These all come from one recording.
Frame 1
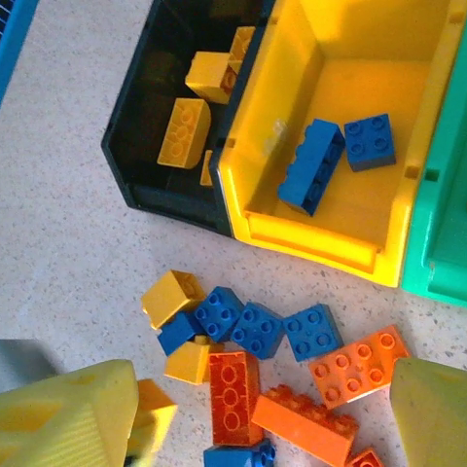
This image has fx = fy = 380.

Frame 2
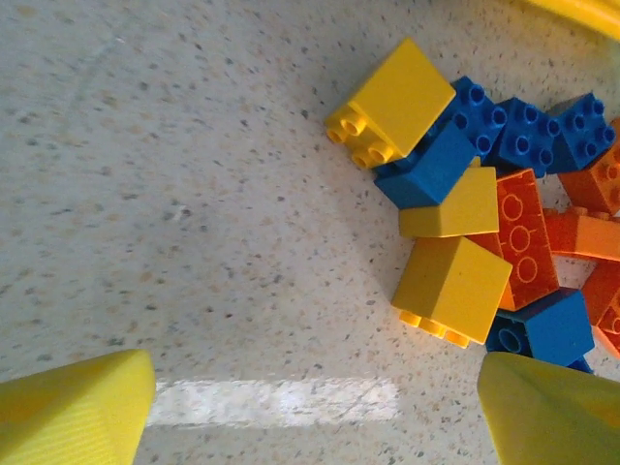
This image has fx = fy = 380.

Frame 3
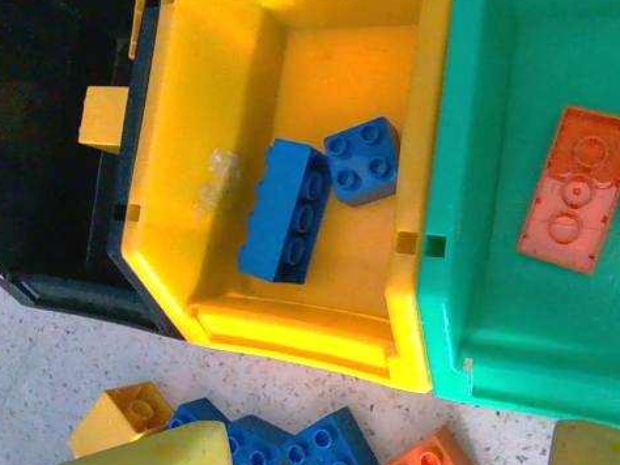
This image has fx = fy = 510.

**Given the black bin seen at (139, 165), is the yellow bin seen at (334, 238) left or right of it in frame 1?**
Right

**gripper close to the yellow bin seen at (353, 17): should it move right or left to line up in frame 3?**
Left

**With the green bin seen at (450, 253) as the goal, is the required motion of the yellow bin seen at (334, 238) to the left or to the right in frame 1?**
Right

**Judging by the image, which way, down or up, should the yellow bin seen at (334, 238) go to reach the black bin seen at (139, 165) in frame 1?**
Up

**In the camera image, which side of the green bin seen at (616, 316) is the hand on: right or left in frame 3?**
Left

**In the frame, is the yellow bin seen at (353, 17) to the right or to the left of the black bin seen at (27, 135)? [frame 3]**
Right

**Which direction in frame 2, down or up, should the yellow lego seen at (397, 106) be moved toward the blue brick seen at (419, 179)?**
Down

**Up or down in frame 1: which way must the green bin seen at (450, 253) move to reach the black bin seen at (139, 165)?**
Up

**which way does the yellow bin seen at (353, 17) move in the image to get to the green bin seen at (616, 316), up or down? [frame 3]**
Down

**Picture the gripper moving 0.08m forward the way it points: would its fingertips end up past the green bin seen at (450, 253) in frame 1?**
No

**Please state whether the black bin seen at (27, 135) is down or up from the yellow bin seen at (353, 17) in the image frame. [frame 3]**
Down

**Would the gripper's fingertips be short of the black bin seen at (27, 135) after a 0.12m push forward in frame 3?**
Yes

